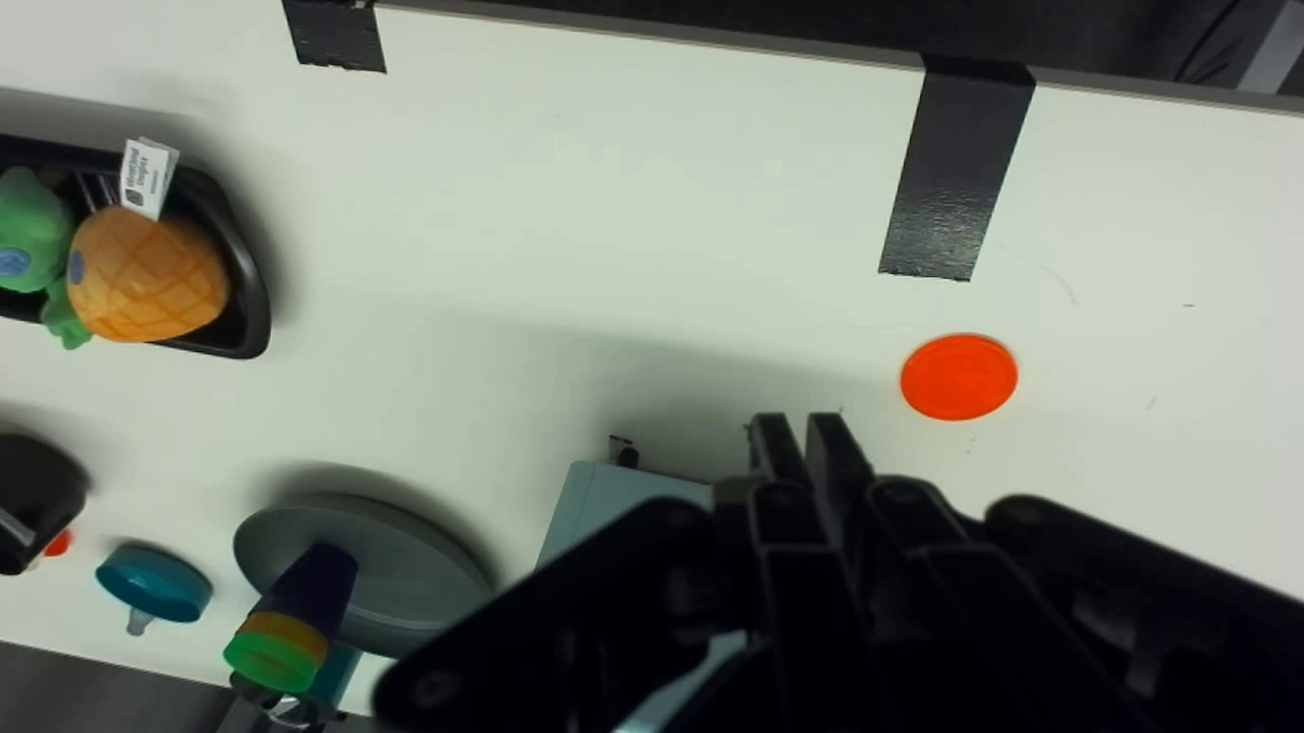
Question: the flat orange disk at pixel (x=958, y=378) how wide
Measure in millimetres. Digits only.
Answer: 68

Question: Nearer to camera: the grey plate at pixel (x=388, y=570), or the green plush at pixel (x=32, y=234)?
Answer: green plush

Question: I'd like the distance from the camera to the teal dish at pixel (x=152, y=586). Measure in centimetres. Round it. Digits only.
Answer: 80

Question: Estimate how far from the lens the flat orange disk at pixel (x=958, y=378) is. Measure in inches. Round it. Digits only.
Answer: 18

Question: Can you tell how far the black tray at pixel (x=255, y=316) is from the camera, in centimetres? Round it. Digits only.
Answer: 49

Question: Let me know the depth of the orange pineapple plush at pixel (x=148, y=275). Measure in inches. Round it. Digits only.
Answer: 17

